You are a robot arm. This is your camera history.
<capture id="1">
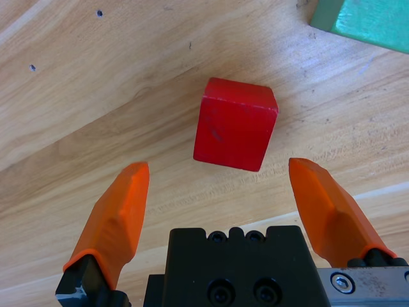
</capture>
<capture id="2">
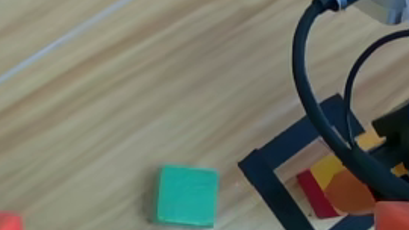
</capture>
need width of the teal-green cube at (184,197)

About 1.6 inches.

